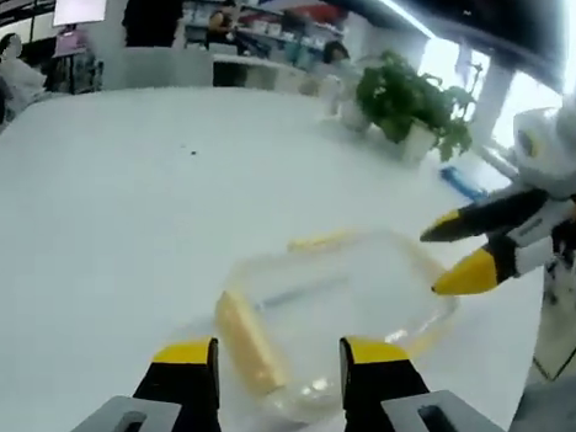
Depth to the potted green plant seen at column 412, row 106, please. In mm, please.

559 mm

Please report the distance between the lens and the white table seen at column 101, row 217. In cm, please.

24.0 cm

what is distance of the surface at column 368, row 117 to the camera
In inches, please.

27.8 in

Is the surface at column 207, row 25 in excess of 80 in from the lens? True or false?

True

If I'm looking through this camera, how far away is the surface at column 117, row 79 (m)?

0.683 m

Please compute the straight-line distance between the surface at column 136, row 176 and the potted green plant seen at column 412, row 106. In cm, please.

61.8 cm

